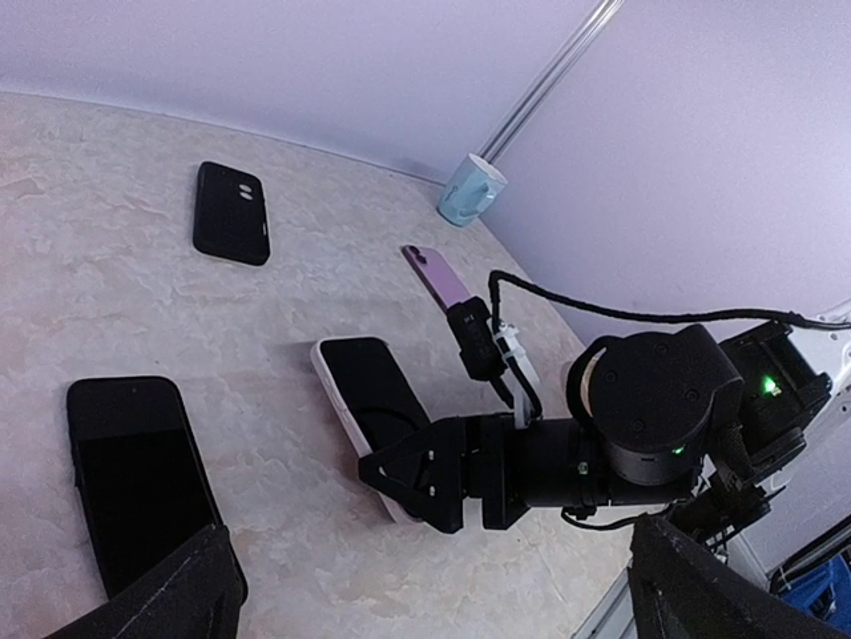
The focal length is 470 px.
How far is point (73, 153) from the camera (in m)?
0.351
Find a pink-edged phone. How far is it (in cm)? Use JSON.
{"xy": [359, 393], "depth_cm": 34.2}
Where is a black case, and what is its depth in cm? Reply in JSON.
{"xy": [234, 213], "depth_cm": 43.8}
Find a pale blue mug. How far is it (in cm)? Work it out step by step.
Pixel: (468, 191)
Opposite edges: (450, 178), (488, 206)
Apparent span = √((488 − 450)² + (206 − 178)²) = 47 px
Real span ≈ 8.1 cm
Distance = focal length × real span ÷ apparent span = 470 × 8.1 ÷ 47 = 81.0 cm
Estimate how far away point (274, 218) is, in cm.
48.9
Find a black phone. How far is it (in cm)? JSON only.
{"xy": [138, 481], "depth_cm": 21.2}
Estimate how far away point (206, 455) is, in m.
0.262
